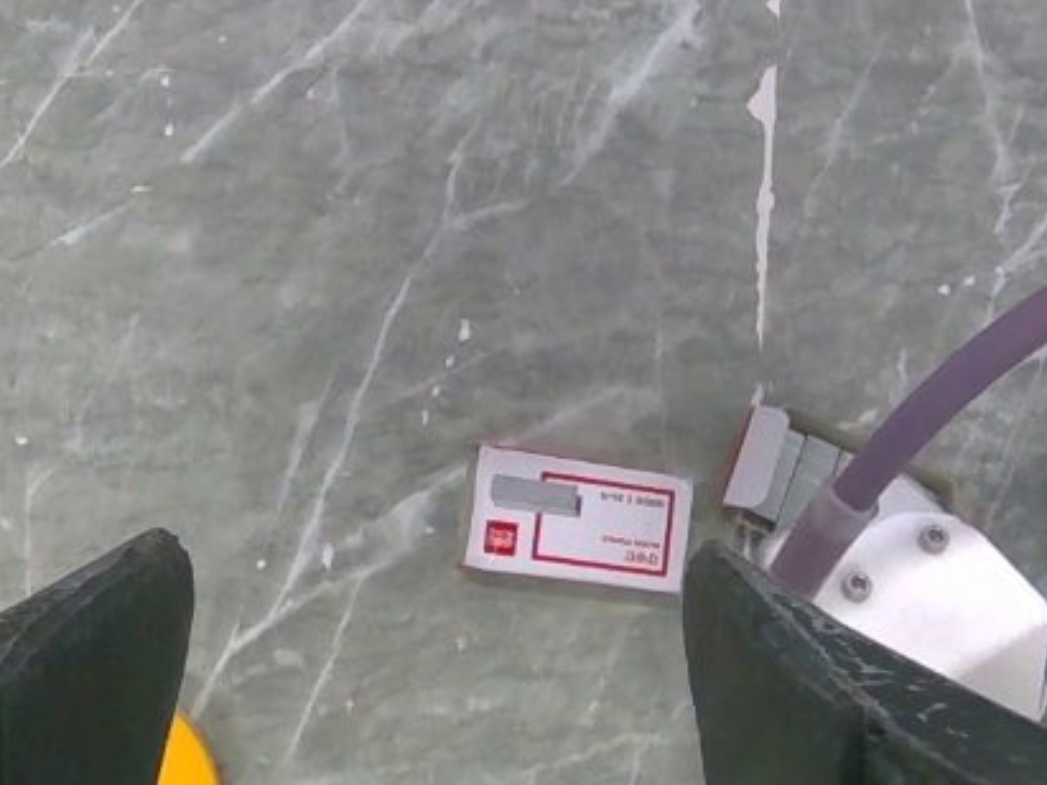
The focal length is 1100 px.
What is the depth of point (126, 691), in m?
0.12
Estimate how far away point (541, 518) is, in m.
0.34
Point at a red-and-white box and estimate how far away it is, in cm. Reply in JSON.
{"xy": [574, 521], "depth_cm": 33.7}
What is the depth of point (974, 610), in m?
0.21
